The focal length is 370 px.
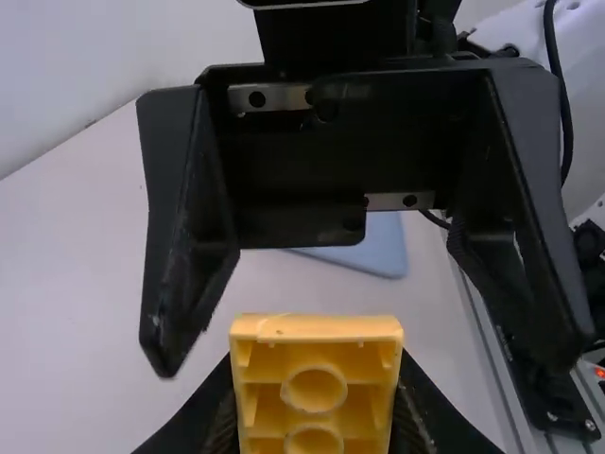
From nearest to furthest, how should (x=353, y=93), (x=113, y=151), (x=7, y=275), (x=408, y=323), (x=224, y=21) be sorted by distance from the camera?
1. (x=353, y=93)
2. (x=7, y=275)
3. (x=408, y=323)
4. (x=113, y=151)
5. (x=224, y=21)

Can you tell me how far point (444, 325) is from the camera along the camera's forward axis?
0.500 m

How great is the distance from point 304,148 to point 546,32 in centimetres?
16.4

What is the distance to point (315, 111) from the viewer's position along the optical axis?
0.122 metres

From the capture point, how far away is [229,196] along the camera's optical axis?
0.466 ft

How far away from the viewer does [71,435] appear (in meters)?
0.290

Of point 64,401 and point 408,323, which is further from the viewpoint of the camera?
point 408,323

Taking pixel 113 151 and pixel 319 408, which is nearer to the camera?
pixel 319 408

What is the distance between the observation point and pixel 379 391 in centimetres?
7.3

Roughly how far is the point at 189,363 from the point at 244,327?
33.4cm

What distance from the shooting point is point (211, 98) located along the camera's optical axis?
0.123 m

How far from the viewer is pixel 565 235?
0.253ft

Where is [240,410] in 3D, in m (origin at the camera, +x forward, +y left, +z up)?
(0.076, 0.014, -0.037)

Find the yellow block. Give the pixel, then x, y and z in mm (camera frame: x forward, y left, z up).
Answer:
[317,327], at (68, -1, -18)

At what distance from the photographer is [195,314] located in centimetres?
9.0

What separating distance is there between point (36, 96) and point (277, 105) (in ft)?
1.937

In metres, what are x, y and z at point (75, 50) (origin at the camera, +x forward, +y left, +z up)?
(0.588, 0.379, 0.290)

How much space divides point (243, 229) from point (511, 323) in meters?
0.097
